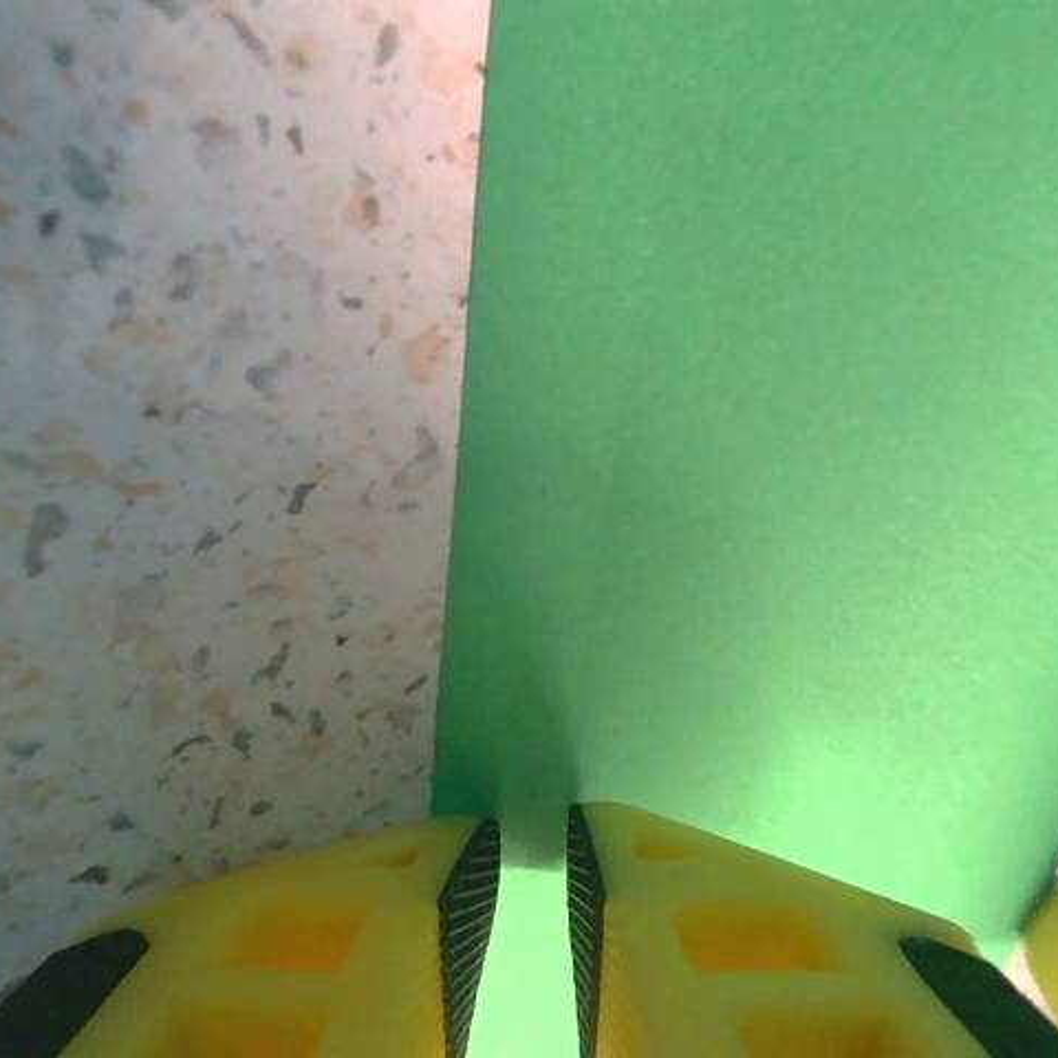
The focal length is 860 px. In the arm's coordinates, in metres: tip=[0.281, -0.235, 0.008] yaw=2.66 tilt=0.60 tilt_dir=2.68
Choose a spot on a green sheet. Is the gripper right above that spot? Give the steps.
Green sheet: pixel (832, 574)
Spot straight below the gripper: (518, 843)
Offset right in the picture ~ 0.037 m
Offset up in the picture ~ 0.025 m
Picture right, in the arm's axes = (cos(yaw), sin(yaw)) = (cos(2.66), sin(2.66)) = (-0.886, 0.463)
Picture up, in the arm's axes = (-sin(yaw), cos(yaw)) = (-0.463, -0.886)
Move = offset right * picture right + offset up * picture up = 0.037 * (-0.886, 0.463) + 0.025 * (-0.463, -0.886) = (-0.044, -0.005) m
Goal = tip + move = (0.281, -0.235) + (-0.044, -0.005) = (0.237, -0.240) m
Distance to move = sqrt((-0.044)**2 + (-0.005)**2) = 0.044 m
Lined up (within 0.02 m)? 0.044 >= 0.02, so no
